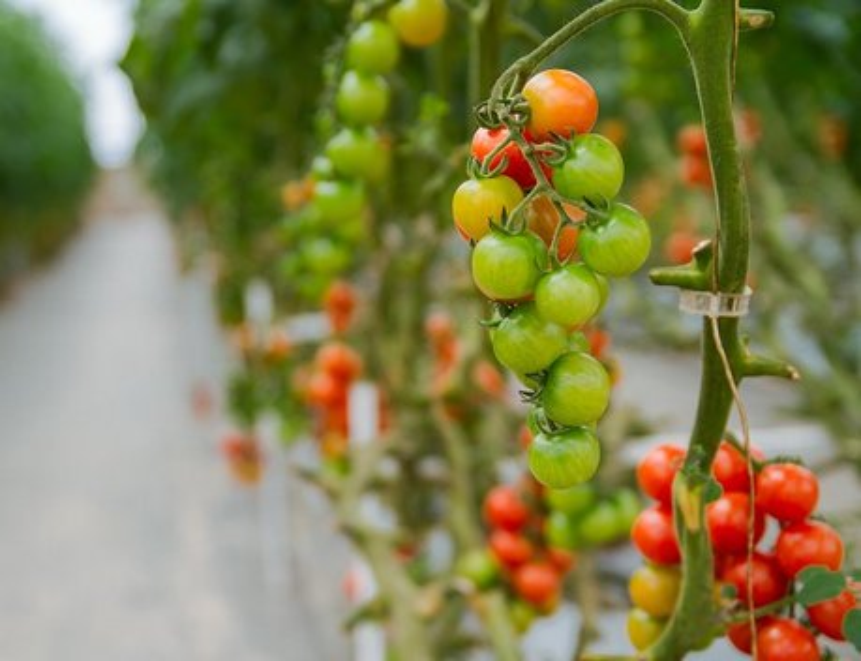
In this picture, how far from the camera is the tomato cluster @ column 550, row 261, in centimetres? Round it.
Around 63 cm.

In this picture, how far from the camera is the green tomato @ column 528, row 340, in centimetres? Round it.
Around 63 cm.

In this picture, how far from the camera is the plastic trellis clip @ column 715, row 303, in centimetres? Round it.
Around 65 cm.

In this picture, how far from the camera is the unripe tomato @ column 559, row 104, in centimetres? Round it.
Around 62 cm.

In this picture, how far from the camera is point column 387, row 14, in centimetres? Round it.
Around 94 cm.

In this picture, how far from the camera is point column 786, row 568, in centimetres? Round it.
Around 73 cm.

